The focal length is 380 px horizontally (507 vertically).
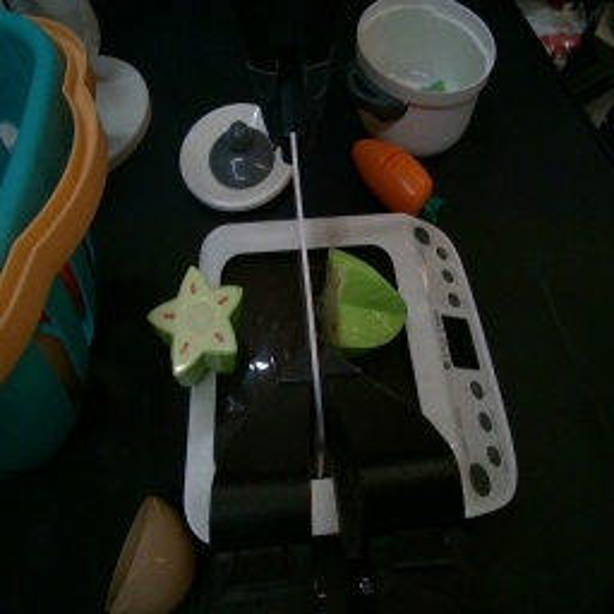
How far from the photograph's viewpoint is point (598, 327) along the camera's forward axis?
334 mm

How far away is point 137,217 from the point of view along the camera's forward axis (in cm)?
37.6

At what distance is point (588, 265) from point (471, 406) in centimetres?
18.2

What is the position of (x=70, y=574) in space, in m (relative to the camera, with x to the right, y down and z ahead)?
(-0.161, 0.135, 0.252)

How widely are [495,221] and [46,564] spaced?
0.438m

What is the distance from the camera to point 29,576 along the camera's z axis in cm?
25.1

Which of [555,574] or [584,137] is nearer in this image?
[555,574]

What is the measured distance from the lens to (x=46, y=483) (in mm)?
275

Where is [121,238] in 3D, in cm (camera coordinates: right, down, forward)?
(-18.2, -5.2, 36.4)

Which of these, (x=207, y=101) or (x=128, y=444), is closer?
(x=128, y=444)

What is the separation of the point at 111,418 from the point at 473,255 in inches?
13.36

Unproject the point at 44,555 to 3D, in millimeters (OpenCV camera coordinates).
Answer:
(-182, 127, 256)

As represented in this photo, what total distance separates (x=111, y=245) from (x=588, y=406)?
43.7cm

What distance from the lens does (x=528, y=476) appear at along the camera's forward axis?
0.284 m

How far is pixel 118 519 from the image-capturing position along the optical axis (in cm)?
26.6

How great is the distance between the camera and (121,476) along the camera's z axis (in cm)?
27.8

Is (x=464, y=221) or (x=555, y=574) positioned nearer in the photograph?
(x=555, y=574)

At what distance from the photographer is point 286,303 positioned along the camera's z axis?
32.6 centimetres

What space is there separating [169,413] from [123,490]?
0.051m

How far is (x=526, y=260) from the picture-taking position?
0.363 metres

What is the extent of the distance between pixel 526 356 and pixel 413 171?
16.5 centimetres
